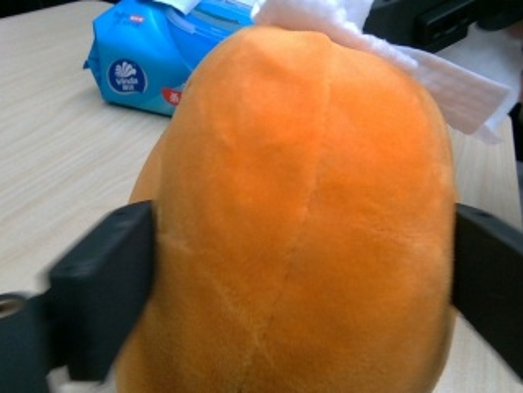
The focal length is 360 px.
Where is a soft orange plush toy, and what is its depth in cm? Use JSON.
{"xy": [295, 180], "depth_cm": 7.0}
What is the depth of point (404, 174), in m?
0.07
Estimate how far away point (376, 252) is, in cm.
7.1
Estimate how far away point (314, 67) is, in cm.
7.5
